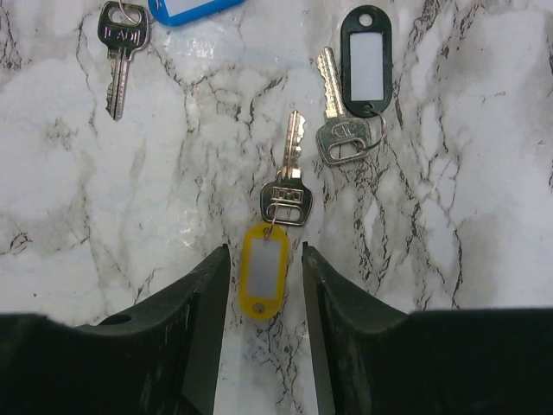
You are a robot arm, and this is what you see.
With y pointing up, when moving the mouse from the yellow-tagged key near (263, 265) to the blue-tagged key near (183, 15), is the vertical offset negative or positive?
positive
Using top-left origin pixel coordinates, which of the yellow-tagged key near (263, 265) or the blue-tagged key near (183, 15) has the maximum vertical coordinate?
the yellow-tagged key
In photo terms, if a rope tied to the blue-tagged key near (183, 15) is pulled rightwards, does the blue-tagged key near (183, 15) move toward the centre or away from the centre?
toward the centre
